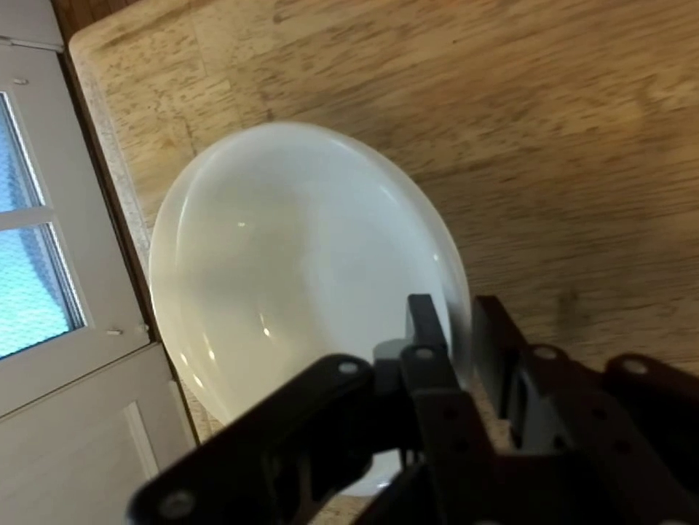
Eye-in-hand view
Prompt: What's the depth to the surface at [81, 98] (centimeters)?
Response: About 144.9 centimeters from the camera.

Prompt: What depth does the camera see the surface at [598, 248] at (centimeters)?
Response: Its depth is about 19.2 centimeters.

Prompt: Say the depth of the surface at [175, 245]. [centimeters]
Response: Around 21.6 centimeters.

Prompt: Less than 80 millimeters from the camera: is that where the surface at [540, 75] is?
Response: No

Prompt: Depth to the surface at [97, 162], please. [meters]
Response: I'd say 1.462 meters.

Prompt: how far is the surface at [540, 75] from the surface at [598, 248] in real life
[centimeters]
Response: I get 6.5 centimeters.

